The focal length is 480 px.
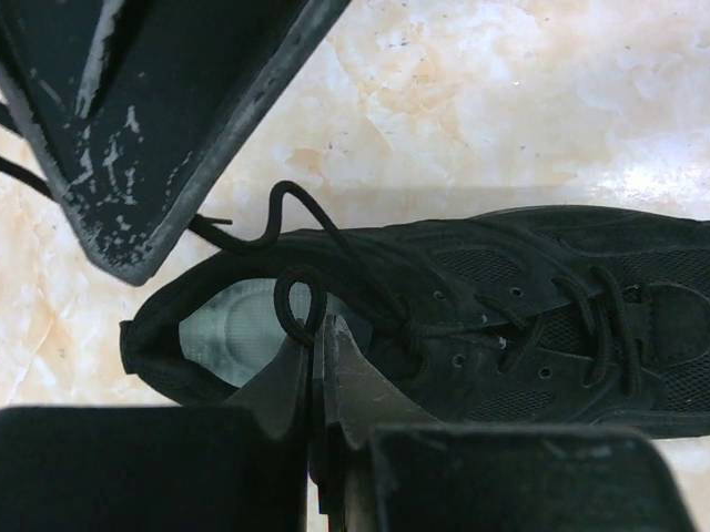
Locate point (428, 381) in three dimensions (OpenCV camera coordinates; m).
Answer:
(0.024, 0.039, 0.162)

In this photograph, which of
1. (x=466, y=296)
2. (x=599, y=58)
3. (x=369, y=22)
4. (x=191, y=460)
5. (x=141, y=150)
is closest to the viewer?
(x=191, y=460)

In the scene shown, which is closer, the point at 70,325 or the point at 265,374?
the point at 265,374

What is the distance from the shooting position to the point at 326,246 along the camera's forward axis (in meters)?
0.18

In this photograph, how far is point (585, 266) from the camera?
179 mm

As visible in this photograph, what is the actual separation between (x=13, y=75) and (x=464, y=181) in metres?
0.22

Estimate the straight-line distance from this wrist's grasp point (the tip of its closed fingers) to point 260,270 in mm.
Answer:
52

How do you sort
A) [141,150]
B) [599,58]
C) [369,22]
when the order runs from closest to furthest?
[141,150]
[599,58]
[369,22]

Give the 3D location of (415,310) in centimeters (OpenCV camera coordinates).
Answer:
(1.9, 1.5, 15.9)

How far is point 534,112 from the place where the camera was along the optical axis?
26.1 centimetres

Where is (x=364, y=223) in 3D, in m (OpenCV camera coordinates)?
(0.005, -0.024, 0.272)

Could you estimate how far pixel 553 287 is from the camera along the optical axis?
0.571 ft

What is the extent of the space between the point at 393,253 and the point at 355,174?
0.364 ft

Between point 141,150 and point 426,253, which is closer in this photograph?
point 141,150

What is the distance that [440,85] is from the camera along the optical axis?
0.897ft

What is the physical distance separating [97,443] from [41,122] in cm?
6.7

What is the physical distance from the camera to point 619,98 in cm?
25.3

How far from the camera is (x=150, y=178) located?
0.08 m

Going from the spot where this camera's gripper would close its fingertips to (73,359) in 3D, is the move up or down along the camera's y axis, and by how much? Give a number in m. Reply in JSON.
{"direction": "down", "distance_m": 0.042}

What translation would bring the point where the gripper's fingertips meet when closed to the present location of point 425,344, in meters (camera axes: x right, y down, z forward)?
(0.033, 0.006, 0.009)

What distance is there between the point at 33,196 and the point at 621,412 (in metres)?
0.37

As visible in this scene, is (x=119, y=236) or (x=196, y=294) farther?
(x=196, y=294)

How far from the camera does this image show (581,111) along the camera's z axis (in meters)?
0.26

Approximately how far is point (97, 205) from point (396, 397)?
0.212 feet

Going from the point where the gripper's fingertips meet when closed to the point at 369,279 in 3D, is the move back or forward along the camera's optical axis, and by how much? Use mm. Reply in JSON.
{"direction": "forward", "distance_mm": 19}

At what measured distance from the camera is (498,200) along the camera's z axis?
0.26m

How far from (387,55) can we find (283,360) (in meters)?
0.23
